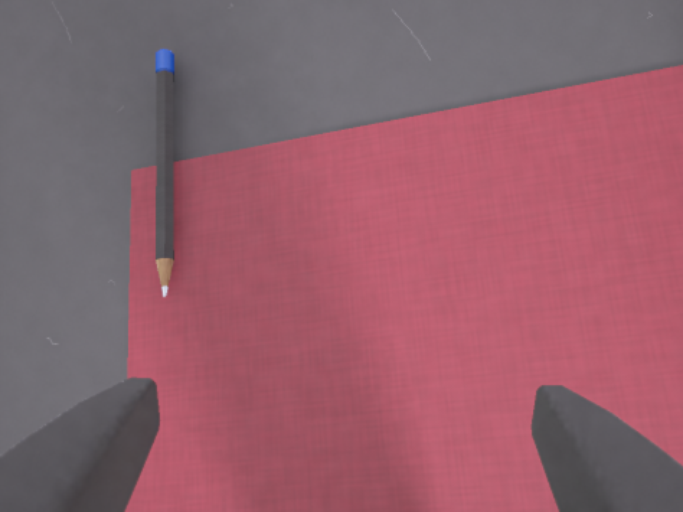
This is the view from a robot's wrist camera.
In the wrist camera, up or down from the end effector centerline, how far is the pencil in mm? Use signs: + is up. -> 5
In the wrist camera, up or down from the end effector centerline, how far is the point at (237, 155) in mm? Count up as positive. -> 9
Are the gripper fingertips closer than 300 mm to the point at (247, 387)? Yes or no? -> yes
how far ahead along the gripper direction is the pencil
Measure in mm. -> 138
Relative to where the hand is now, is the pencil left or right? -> left
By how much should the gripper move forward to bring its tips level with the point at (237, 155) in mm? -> 140
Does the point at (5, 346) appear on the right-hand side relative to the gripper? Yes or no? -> no
